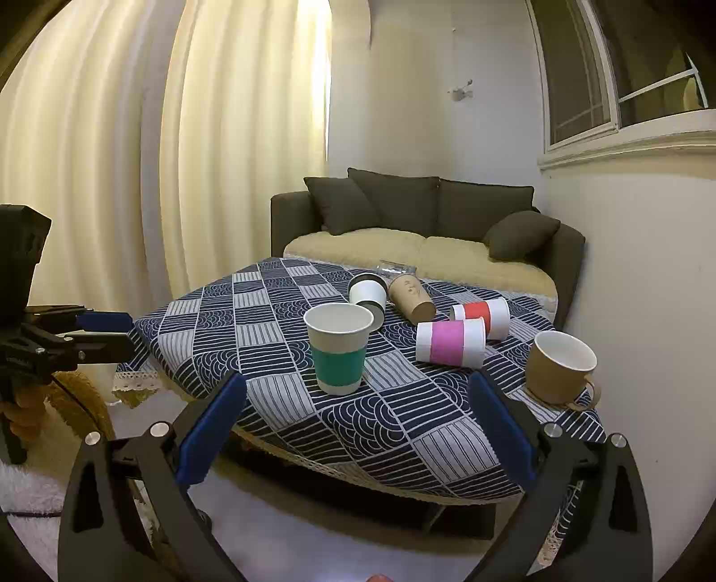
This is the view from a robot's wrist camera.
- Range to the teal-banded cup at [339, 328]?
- 297 millimeters.
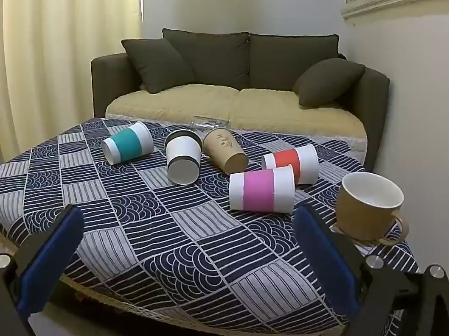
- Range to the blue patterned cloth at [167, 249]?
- 301 millimeters.
